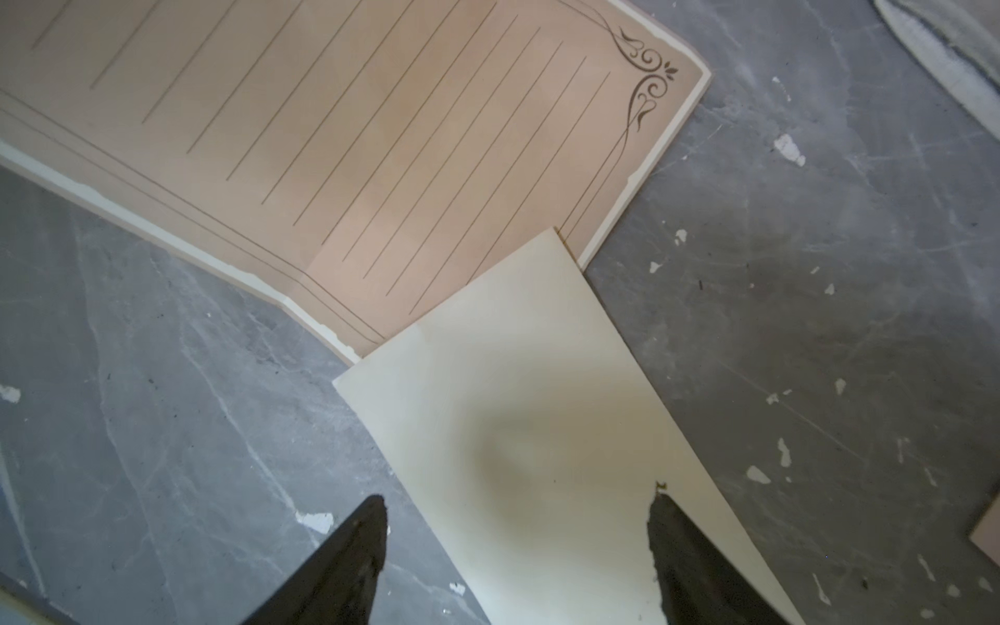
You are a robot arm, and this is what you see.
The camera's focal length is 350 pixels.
- Along the approach direction, how far is the lined beige sheet @ (355, 144) past the fingertips in cm? Leave out the unit.
= 10.4
- Horizontal and vertical move so the jaws point at the lined beige sheet @ (355, 144) in cm? Leave out the unit. Count right and down as positive.
= (-6.9, -8.2)
